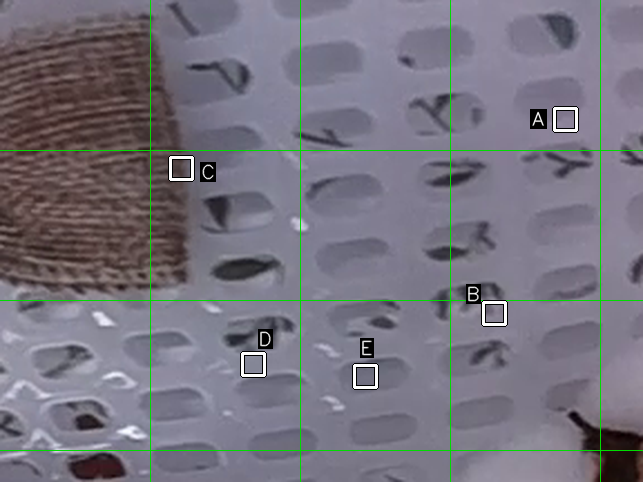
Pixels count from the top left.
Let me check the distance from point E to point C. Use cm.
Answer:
About 4.3 cm
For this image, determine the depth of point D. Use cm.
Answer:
About 11.7 cm
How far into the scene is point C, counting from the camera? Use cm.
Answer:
About 10.4 cm
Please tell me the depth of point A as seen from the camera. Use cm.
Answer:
About 10.9 cm
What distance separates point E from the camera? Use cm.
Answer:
About 11.8 cm
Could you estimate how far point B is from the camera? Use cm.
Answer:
About 11.6 cm
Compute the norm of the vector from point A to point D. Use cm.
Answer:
About 6.1 cm
